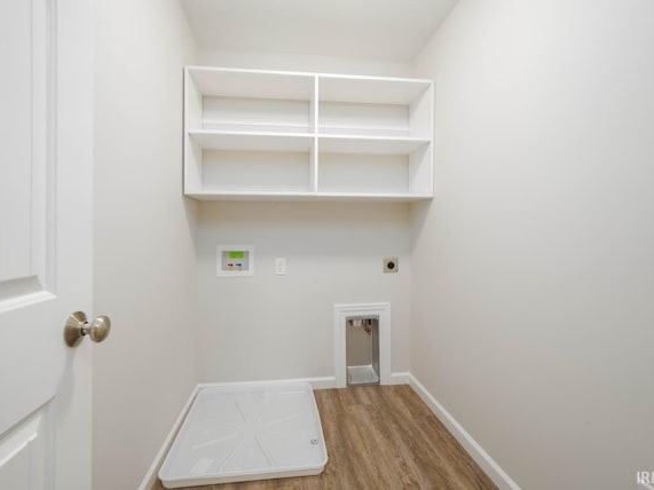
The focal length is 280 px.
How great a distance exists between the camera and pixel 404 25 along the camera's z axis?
5.87 feet

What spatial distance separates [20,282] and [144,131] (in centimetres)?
93

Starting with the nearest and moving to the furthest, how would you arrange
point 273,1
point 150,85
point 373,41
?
1. point 150,85
2. point 273,1
3. point 373,41

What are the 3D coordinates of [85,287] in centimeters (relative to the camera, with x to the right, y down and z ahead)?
(-56, 10, 63)

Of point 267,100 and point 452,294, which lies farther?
point 267,100

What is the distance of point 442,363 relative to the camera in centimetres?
182

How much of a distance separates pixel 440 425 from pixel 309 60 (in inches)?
103

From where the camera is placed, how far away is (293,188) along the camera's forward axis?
6.80ft

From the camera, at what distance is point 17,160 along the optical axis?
458 millimetres

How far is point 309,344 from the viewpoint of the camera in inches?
85.1

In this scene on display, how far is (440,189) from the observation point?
1.83 meters

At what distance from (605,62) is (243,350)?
234 cm

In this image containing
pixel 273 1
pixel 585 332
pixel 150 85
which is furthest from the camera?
pixel 273 1

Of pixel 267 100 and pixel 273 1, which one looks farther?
pixel 267 100

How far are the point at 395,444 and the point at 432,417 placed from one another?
0.38m

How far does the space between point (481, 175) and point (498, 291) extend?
0.58 metres

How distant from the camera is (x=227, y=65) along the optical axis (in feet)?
6.43

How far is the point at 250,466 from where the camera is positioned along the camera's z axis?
4.54 ft

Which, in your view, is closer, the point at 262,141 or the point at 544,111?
the point at 544,111

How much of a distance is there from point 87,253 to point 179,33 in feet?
5.08

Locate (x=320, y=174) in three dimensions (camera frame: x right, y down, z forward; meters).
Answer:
(-0.06, -0.53, 2.10)

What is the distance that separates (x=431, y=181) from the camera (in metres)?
1.90

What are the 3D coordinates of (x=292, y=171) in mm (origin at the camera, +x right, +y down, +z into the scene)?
(-260, -547, 2064)
